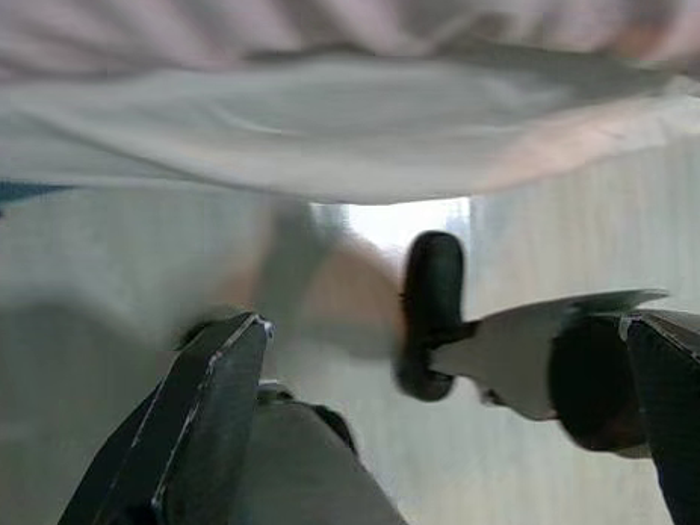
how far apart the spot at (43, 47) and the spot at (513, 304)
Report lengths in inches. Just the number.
26.4
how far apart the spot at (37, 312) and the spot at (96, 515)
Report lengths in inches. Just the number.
23.7
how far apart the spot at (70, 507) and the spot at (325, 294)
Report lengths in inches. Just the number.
24.1
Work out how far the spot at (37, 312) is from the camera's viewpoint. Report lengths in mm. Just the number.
609
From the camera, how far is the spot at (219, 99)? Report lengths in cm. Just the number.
21.4
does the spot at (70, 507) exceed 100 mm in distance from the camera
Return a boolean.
false
